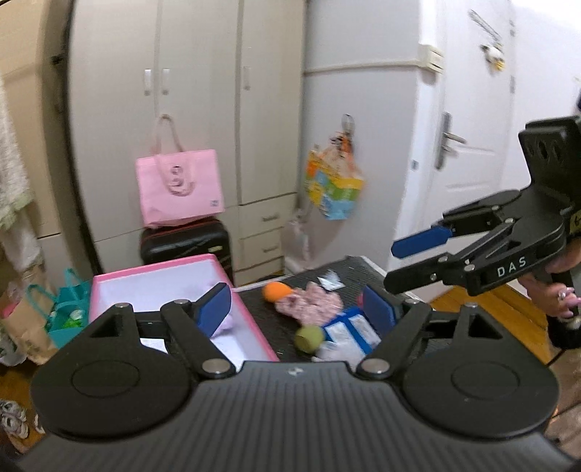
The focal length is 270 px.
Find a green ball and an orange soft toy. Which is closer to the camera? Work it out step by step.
Green ball: at (308, 338), depth: about 37.6 cm
Orange soft toy: at (277, 291), depth: about 47.5 cm
Comparison: 37.6 < 47.5
Closer to the camera: green ball
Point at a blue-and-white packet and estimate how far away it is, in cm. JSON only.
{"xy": [348, 334], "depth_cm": 40.8}
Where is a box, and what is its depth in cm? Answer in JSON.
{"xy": [152, 276], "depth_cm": 38.7}
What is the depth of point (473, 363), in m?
0.053
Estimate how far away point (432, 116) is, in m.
0.818
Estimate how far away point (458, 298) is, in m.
1.424
